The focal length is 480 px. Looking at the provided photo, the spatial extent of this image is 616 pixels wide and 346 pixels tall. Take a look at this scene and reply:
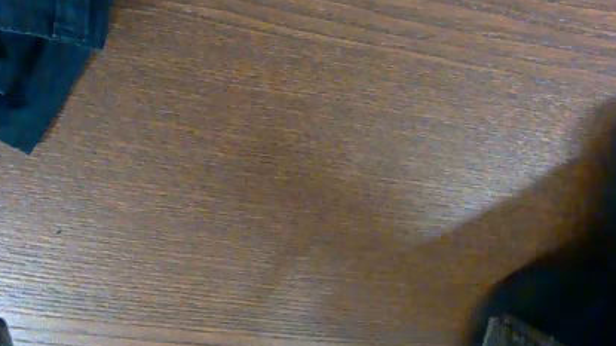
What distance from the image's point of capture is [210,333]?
0.228 meters

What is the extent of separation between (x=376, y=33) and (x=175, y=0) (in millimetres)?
84

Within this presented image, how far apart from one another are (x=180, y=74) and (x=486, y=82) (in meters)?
0.131

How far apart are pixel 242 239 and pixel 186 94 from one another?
0.070 m

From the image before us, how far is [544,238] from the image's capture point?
0.239 meters

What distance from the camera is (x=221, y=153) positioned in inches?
8.22

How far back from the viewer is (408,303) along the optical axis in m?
0.238

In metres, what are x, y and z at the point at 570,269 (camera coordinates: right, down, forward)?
(0.124, 0.046, 0.245)

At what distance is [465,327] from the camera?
245mm

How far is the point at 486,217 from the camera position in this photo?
0.232 m

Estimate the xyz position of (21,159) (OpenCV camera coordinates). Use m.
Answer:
(-0.125, -0.006, 0.197)

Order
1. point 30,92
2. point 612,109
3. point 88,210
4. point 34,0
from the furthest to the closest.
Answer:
1. point 612,109
2. point 88,210
3. point 30,92
4. point 34,0

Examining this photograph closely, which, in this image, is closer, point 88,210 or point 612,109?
point 88,210

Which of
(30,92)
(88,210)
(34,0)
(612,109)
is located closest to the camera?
(34,0)

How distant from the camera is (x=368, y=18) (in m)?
0.204

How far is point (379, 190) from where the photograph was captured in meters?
0.222

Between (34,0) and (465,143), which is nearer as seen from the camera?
(34,0)

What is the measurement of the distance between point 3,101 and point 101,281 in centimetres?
9.1

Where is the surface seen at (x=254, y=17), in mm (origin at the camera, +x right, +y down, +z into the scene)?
(-22, -64, 197)

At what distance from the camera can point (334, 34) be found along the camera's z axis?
0.667 ft

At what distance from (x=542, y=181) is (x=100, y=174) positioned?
199 millimetres

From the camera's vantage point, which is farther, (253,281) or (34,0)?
(253,281)

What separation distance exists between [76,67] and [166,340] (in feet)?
0.436
